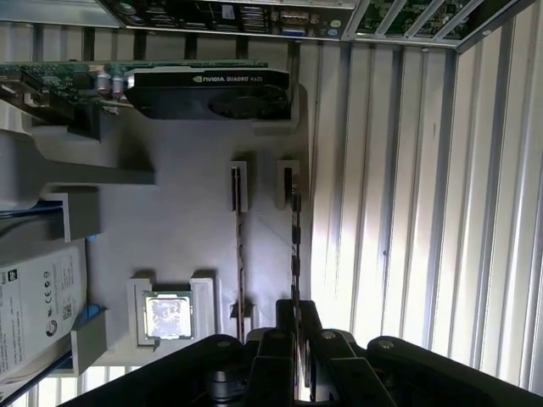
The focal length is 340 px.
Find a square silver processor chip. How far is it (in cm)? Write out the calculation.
Position in the image: (168, 309)
Opposite edges: (168, 292), (168, 339)
Size in the image = 339 − 292 = 47 px
Real size ≈ 3.5 cm
Distance = focal length × real size / size in the image = 340 × 3.5 / 47 = 25.3 cm
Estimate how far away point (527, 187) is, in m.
0.257
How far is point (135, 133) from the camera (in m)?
0.247
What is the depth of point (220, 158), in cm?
24.9
